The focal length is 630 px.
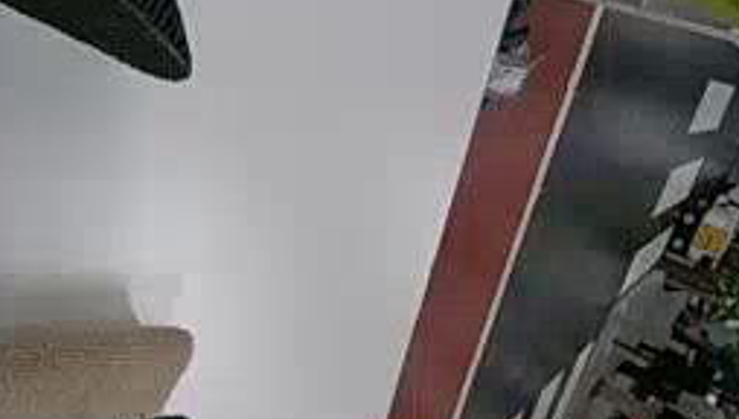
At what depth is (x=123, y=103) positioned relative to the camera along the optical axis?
28.0 centimetres

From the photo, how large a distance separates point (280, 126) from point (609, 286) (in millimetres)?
5464

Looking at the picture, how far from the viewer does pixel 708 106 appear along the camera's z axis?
5650 mm

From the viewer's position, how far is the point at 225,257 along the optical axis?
14.29 inches

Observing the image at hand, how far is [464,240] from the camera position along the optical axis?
2.674 m

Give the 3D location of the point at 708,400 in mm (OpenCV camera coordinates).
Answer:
(3894, 2190, 6700)

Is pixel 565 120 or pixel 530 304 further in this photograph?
pixel 530 304

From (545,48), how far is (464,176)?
2.084ft

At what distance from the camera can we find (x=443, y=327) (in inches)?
113.26

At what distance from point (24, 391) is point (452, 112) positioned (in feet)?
1.115

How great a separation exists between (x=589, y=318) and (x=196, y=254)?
5.271m

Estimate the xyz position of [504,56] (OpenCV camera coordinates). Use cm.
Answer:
(44.0, -49.0, 202.2)

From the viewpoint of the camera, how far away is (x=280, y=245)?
39.6 cm

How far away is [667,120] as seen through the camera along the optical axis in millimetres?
4638

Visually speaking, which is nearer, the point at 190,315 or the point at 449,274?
the point at 190,315

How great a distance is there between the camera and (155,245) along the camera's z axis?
32.2 cm

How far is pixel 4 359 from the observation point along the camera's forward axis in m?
0.258

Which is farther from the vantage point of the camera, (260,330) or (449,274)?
(449,274)

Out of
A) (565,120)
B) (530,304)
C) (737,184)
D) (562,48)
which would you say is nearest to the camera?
(562,48)

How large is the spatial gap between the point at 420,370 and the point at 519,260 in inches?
31.91

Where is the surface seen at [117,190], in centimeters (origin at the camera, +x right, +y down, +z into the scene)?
(-11.0, -0.8, 29.4)

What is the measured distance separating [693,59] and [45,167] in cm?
507.8

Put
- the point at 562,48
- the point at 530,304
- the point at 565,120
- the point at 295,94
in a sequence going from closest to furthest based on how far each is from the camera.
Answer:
1. the point at 295,94
2. the point at 562,48
3. the point at 565,120
4. the point at 530,304
